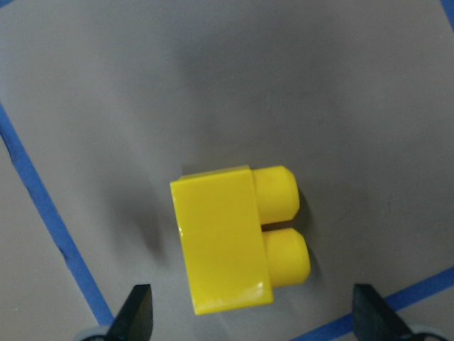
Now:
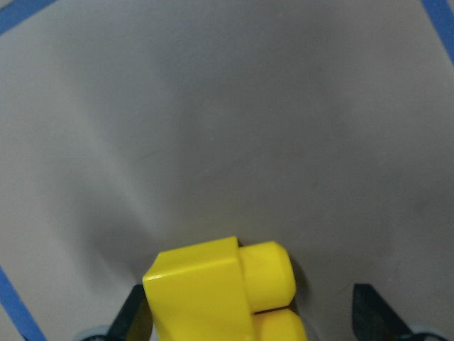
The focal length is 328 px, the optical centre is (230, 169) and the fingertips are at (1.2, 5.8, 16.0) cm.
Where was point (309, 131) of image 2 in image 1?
[318, 75]
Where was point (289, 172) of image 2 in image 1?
[298, 110]
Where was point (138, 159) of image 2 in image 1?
[156, 98]
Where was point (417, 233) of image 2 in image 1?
[408, 171]
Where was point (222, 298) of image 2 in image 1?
[237, 206]
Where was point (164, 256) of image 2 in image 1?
[186, 176]
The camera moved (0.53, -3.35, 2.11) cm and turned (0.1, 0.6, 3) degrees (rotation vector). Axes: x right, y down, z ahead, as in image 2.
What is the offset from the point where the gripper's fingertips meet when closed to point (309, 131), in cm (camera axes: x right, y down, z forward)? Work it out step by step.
In image 1: (318, 75)
Lens distortion: small
Without the rotation = (318, 75) rotated by (-0.1, -0.6, -3) degrees = (309, 71)
Disparity in y = 71 − 131 = -60 px
Pixels from centre = 71 − 169 = -98 px
Depth = (focal length × move down − pixels from centre × move ahead) ÷ disparity = (328 × (-3.35) − (-98) × 2.11) ÷ (-60) = (-1098.8 − (-206.78)) ÷ (-60) = -892.02 ÷ (-60) = 14.9 cm
Right of the camera = (x − centre x) × depth ÷ focal length = (309 − 230) × 14.9 ÷ 328 = 3.6 cm
Down from the camera = (y − centre y) × depth ÷ focal length = (131 − 169) × 14.9 ÷ 328 = -1.7 cm
Offset = (right, down, depth) − fingertips = (3.6, -1.7, 14.9) − (1.2, 5.8, 16.0) = (2.4, -7.5, -1.1) cm
Between the fingers? no
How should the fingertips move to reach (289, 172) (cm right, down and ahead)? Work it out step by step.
In image 1: (298, 110)
Lens distortion: small
Without the rotation = (298, 110) rotated by (-0.1, -0.6, -3) degrees = (291, 107)
Disparity in y = 107 − 172 = -65 px
Pixels from centre = 107 − 169 = -62 px
Depth = (focal length × move down − pixels from centre × move ahead) ÷ disparity = (328 × (-3.35) − (-62) × 2.11) ÷ (-65) = (-1098.8 − (-130.82)) ÷ (-65) = -967.98 ÷ (-65) = 14.9 cm
Right of the camera = (x − centre x) × depth ÷ focal length = (289 − 230) × 14.9 ÷ 328 = 2.7 cm
Down from the camera = (y − centre y) × depth ÷ focal length = (172 − 169) × 14.9 ÷ 328 = 0.1 cm
Offset = (right, down, depth) − fingertips = (2.7, 0.1, 14.9) − (1.2, 5.8, 16.0) = (1.5, -5.7, -1.1) cm
Between the fingers? no
